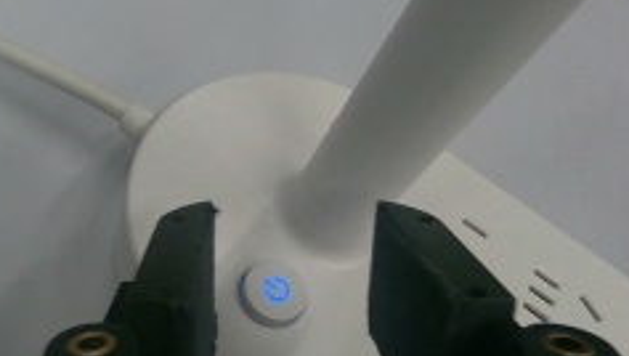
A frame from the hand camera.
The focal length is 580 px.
In camera coordinates, the stem located at (x=476, y=41) has a depth of 0.09 m.
The camera sees the surface at (x=19, y=181) at a depth of 0.16 m.
Taking depth into account, the stem located at (x=476, y=41) and the surface at (x=364, y=22) are 0.17 m apart.
Seen from the camera, the surface at (x=364, y=22) lies at a depth of 0.26 m.
